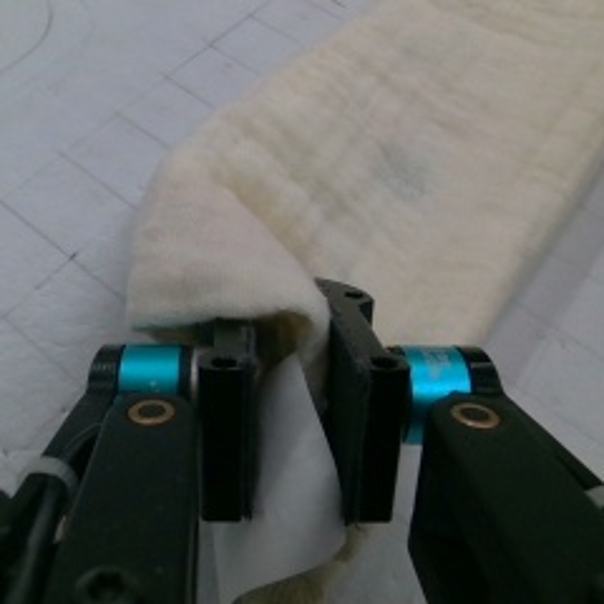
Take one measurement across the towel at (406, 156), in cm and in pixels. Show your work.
Actual span ≈ 6.9 cm
Opposite edges: (281, 70), (542, 250)
Apparent span = √((542 - 281)² + (250 - 70)²) = 317 px
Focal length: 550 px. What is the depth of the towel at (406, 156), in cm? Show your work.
Depth = focal length · actual span / apparent span = 550 · 6.9 / 317 = 12.0 cm
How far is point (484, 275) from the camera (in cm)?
10.3
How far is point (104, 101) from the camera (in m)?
0.148
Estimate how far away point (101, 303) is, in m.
0.120
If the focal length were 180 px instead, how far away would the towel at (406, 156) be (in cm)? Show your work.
Depth = focal length · actual span / apparent span = 180 · 6.9 / 317 = 3.9 cm
